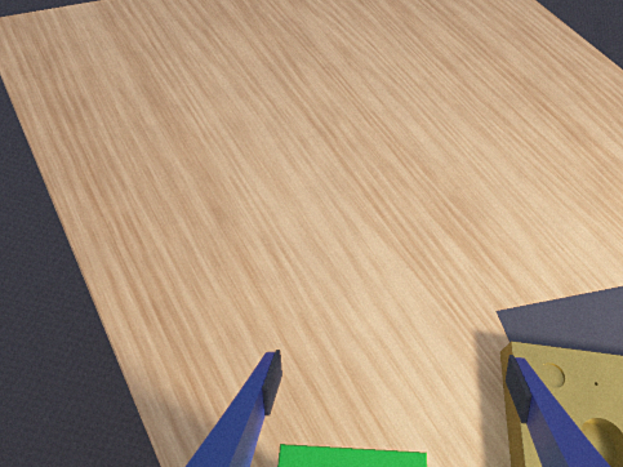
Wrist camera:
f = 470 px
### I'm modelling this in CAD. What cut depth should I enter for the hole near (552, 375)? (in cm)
Around 0.4 cm.

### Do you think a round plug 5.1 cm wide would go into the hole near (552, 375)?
No.

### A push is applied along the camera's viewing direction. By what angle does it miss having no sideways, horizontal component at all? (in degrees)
Around 36 deg.

